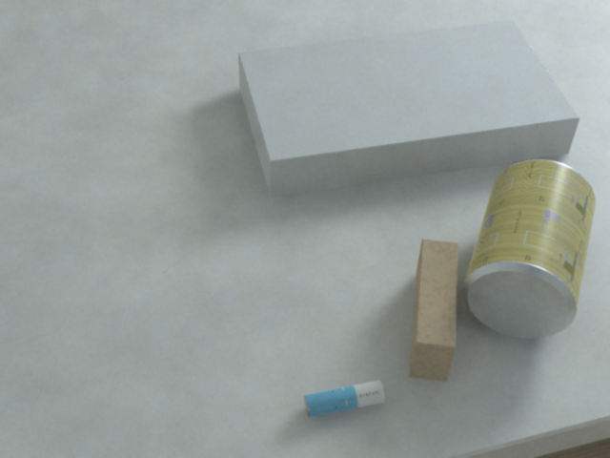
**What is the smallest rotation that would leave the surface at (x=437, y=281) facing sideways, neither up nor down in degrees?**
Around 90°.

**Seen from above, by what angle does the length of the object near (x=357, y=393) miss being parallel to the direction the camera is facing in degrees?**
Around 75°.

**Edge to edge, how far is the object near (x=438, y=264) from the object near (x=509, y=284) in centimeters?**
Around 0.4 cm.

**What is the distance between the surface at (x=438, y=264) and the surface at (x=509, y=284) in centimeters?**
Around 5.3 cm.

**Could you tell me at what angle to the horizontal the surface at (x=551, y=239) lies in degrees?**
Around 15°.

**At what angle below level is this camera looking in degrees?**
Around 47°.

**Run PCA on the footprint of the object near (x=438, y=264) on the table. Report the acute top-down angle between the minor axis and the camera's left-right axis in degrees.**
Around 7°.

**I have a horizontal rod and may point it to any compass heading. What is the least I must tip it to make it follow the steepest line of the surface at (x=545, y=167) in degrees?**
Around 7°.

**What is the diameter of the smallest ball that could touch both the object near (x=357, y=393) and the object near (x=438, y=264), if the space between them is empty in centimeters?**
Around 2.2 cm.

